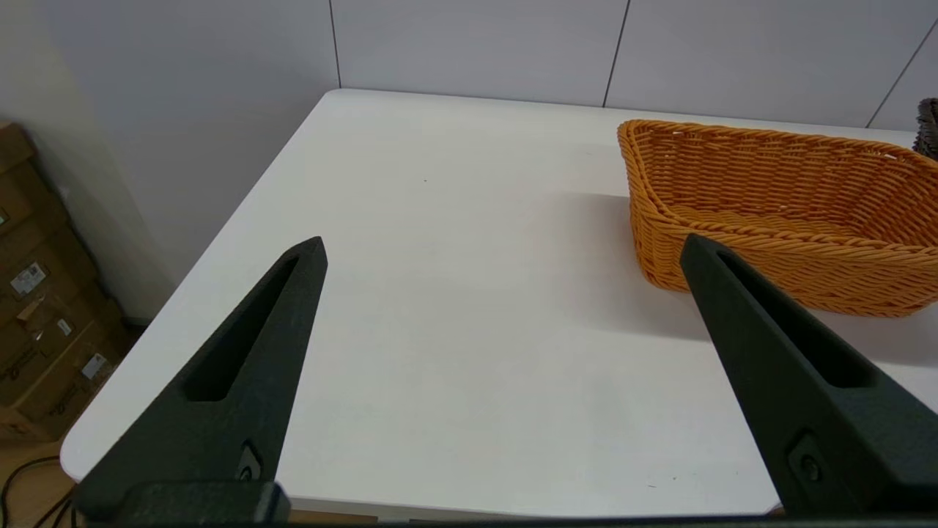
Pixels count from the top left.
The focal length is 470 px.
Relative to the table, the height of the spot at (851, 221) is 21 mm.
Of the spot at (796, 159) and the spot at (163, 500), the spot at (796, 159) is lower.
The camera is 274 mm above the table.
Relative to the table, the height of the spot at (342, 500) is 0 mm.
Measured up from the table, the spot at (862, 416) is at 216 mm.
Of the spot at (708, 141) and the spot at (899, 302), the spot at (899, 302) is lower.
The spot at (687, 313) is 0 mm above the table.
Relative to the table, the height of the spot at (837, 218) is 19 mm.
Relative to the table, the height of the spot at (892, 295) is 41 mm.
